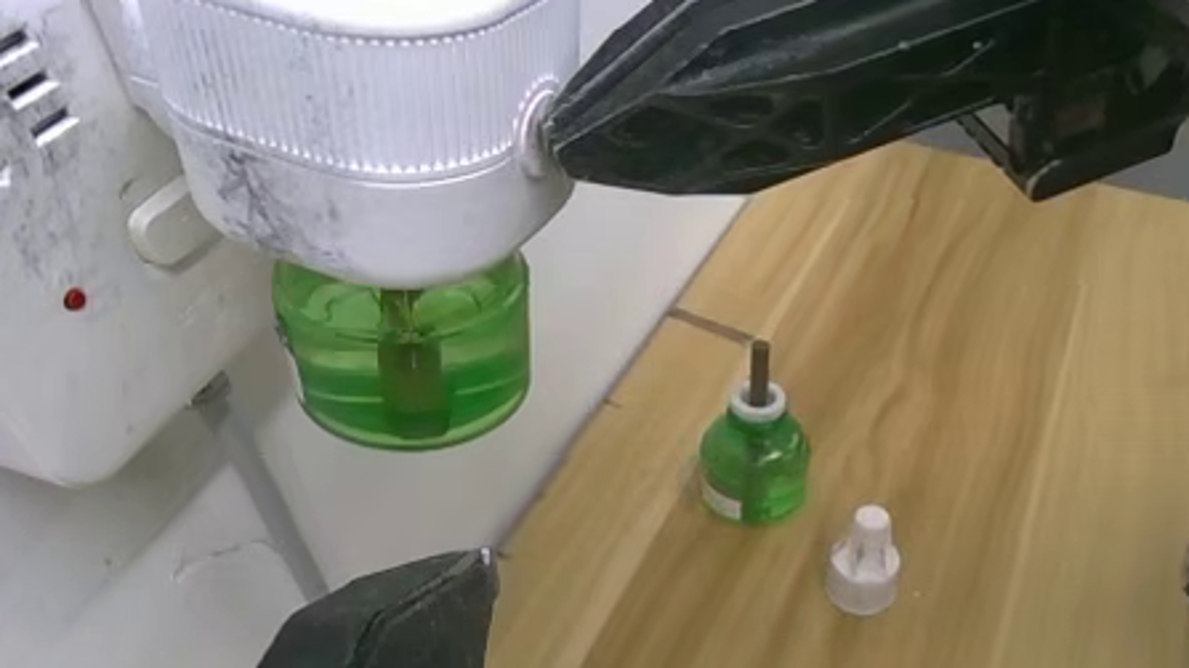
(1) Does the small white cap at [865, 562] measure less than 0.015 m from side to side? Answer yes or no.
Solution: No
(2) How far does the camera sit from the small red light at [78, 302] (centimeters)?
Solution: 16.9 cm, roughly.
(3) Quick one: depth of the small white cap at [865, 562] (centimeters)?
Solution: The camera is 37.7 cm from the small white cap at [865, 562].
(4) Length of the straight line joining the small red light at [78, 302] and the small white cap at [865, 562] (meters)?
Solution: Close to 0.261 m.
